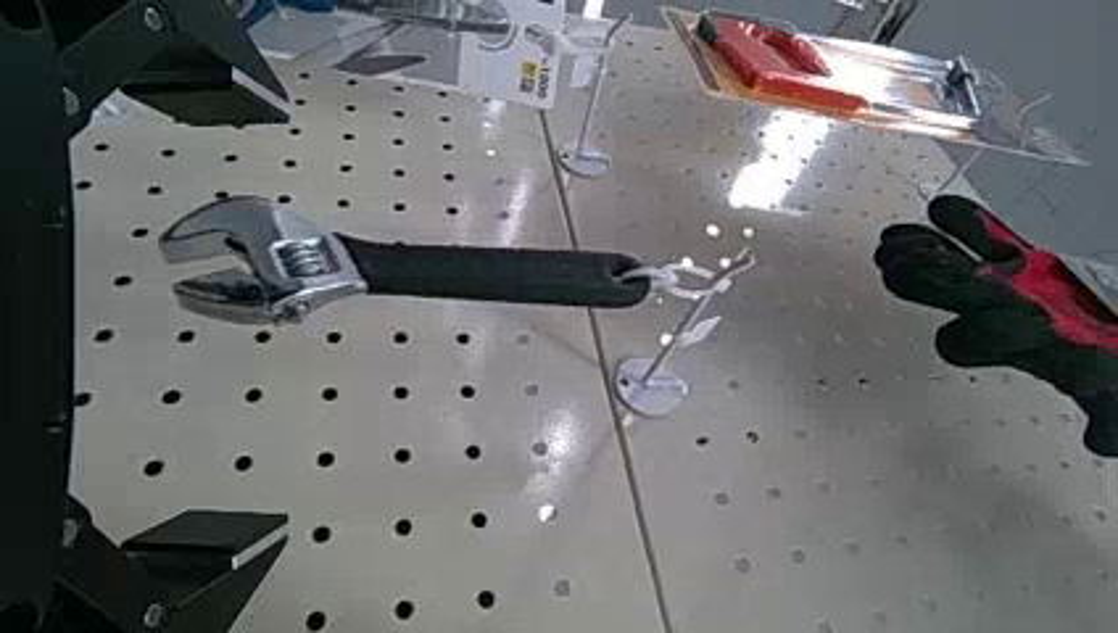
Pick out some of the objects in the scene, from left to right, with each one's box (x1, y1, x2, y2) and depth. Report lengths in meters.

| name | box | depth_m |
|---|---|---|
| adjustable wrench | [161, 195, 651, 324] | 0.162 |
| metal pegboard hook | [559, 13, 633, 179] | 0.379 |
| metal pegboard hook | [614, 245, 757, 417] | 0.280 |
| red tool in package | [696, 13, 870, 113] | 0.334 |

